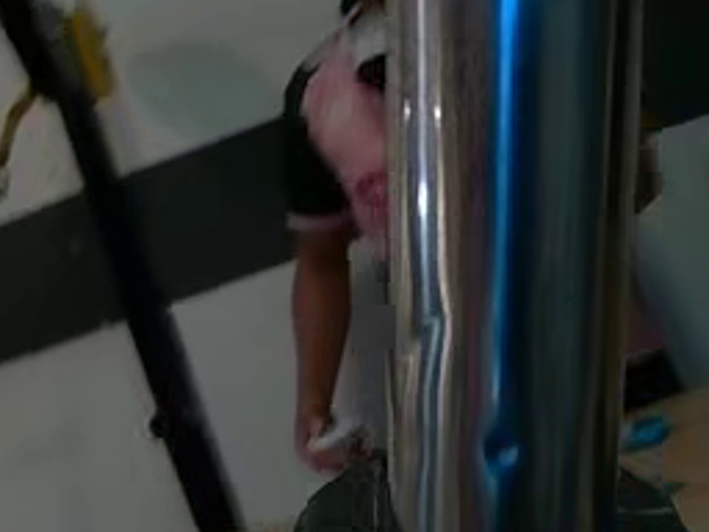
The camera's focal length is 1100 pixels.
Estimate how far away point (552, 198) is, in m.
0.074
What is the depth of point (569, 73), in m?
0.073
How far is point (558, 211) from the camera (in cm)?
7.4
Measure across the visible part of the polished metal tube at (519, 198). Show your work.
True size ~ 1.7 cm
Opposite edges: (391, 194), (629, 202)
Apparent size = sqrt((629 - 391)**2 + (202 - 194)**2) = 238 px
